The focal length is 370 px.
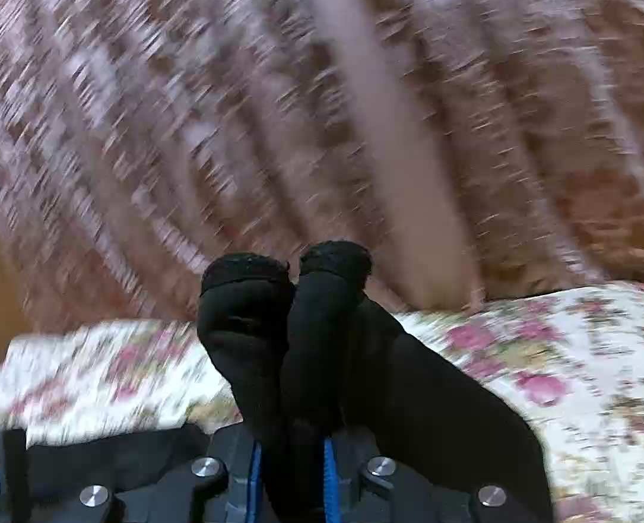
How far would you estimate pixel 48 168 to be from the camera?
0.612m

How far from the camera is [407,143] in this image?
1.500 ft

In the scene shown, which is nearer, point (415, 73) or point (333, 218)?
point (415, 73)

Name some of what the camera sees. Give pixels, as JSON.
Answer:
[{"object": "pants", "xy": [282, 312]}]

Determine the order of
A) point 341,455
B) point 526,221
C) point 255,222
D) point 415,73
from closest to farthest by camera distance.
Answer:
point 341,455 < point 415,73 < point 526,221 < point 255,222

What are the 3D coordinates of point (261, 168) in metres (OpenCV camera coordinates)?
(-0.094, -0.150, 0.564)

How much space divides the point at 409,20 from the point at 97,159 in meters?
0.594

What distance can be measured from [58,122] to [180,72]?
0.308 meters

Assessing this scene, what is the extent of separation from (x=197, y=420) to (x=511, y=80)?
0.656 metres

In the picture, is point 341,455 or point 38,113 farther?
point 38,113

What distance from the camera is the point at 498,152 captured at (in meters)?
0.469

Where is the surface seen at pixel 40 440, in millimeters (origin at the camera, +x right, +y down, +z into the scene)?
(-445, 276, 398)

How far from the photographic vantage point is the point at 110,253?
0.694 meters

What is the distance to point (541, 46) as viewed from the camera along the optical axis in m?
0.388

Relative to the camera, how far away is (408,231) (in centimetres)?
52.0

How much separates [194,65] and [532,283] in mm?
663

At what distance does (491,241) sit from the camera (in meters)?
0.532

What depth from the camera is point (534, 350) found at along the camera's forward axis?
0.398 metres
